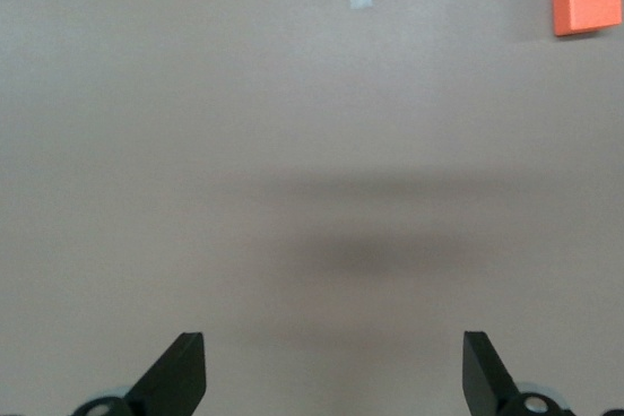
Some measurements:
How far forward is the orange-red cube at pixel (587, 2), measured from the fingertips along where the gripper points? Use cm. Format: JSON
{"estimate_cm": 29.5}
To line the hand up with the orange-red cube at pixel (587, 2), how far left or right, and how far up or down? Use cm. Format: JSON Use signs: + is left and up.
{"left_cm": -23.6, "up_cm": 21.1}
